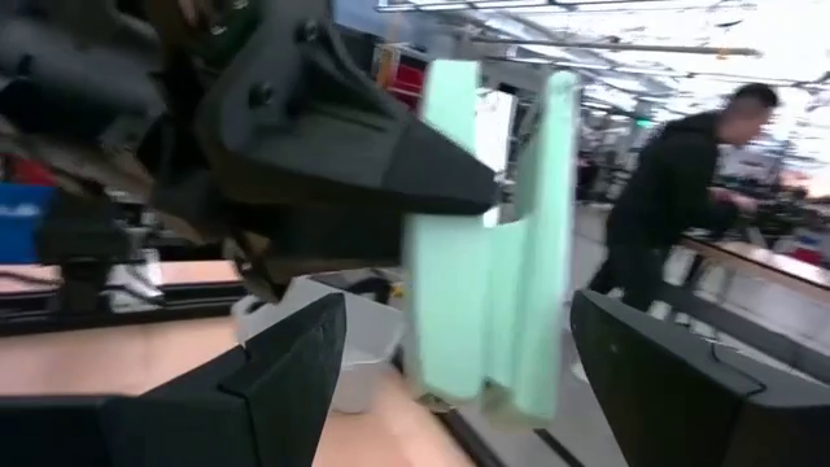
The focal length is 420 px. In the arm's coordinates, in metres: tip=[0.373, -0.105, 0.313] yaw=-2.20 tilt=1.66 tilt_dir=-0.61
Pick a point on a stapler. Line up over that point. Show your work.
Stapler: pixel (499, 234)
Where the gripper would land: (457, 307)
Error right in the image ~ 0.009 m
Error up in the image ~ 0.016 m
Image right, in the arm's axes = (cos(yaw), sin(yaw)) = (cos(-2.20), sin(-2.20)) = (-0.589, -0.808)
Image up, in the arm's axes = (-sin(yaw), cos(yaw)) = (0.808, -0.589)
Move = error right * image right + error up * image up = 0.009 * (-0.589, -0.808) + 0.016 * (0.808, -0.589) = (0.008, -0.017) m
New position = tip + move = (0.373, -0.105) + (0.008, -0.017) = (0.381, -0.122) m
Length of the move = sqrt(0.008**2 + (-0.017)**2) = 0.019 m
Lined up before moving (within 0.02 m)? 0.019 < 0.02, so yes
